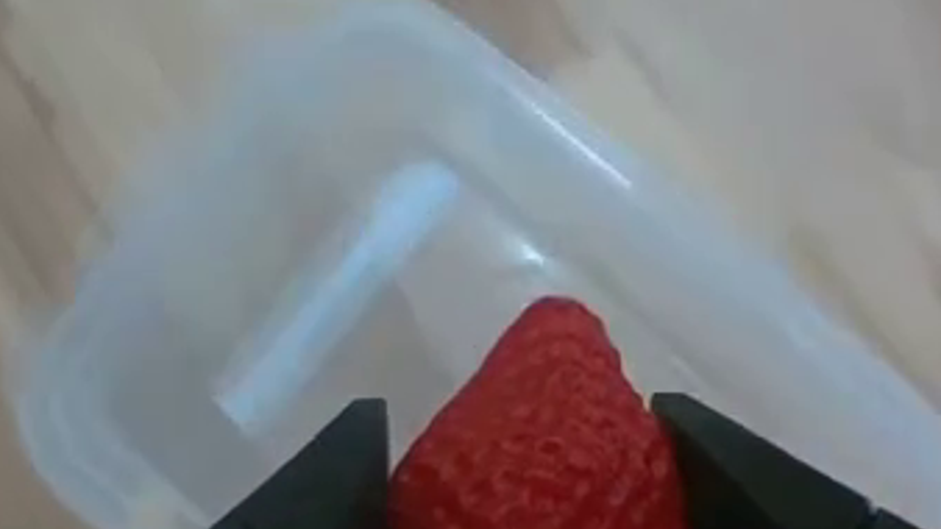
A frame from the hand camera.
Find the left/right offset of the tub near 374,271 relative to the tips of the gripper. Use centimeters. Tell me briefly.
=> Something like 2.6 centimetres left.
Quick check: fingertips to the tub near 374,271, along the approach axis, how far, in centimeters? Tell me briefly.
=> About 12.0 centimetres along the axis.
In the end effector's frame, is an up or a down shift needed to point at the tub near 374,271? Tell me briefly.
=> Move down.
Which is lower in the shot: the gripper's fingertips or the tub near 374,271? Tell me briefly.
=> In the shot, the gripper's fingertips appear lower than the tub near 374,271.
